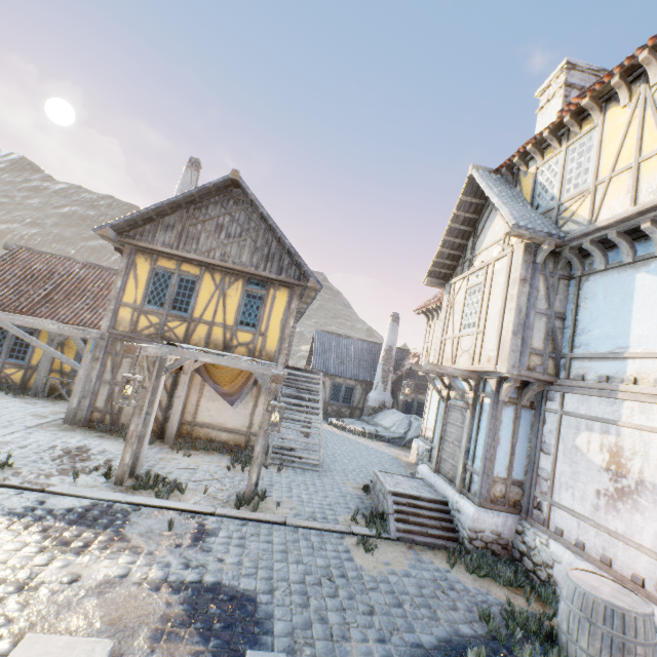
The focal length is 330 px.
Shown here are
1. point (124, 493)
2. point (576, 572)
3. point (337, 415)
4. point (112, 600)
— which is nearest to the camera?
point (112, 600)

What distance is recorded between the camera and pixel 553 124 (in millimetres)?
7613

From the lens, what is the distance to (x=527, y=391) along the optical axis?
745cm

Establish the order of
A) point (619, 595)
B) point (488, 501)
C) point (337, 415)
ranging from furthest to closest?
1. point (337, 415)
2. point (488, 501)
3. point (619, 595)

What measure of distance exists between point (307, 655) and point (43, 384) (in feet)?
45.7

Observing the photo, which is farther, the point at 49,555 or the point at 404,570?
the point at 404,570

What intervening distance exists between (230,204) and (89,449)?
27.4 ft

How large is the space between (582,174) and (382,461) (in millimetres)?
11582

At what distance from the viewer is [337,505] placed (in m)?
8.27

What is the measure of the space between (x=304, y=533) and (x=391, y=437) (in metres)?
12.5

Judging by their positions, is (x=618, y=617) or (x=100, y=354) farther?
(x=100, y=354)

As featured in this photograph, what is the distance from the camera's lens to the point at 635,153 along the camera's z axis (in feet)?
19.3

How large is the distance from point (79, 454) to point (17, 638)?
18.4 ft

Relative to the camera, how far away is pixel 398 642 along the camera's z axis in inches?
169

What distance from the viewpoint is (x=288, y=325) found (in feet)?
37.8

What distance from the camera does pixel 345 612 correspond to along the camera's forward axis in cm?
464

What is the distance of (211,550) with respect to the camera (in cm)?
539

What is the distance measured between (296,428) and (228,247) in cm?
672

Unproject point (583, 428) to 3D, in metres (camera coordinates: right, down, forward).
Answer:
(4.91, 1.93, 6.33)

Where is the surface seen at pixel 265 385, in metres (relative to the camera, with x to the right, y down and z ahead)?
(-1.57, 1.42, 8.16)

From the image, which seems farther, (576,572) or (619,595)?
(576,572)

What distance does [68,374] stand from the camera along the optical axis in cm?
1291

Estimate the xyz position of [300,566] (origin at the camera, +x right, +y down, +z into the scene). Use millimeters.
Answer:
(-471, 3962, 5477)
